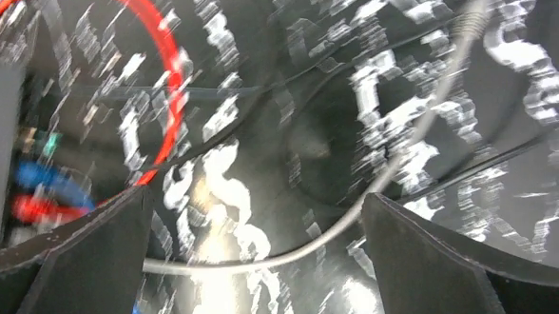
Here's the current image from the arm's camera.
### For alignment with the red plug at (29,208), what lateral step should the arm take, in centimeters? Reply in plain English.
The off-center distance of the red plug at (29,208) from the gripper centerline is 19.4 centimeters to the left.

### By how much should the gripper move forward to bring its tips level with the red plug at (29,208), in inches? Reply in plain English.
Depth-wise, along the approach, the red plug at (29,208) lies in front of the fingers by 3.4 inches.

